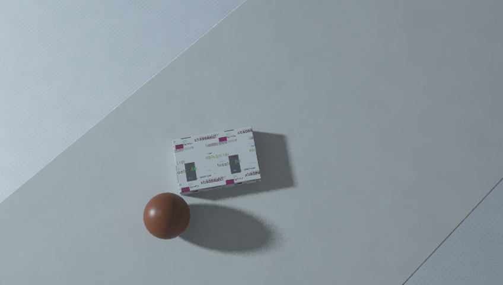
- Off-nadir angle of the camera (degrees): 15
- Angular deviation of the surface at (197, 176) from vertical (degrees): 90
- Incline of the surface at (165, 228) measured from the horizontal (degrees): 39
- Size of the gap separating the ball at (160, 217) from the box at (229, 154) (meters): 0.006
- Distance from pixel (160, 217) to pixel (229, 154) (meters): 0.141
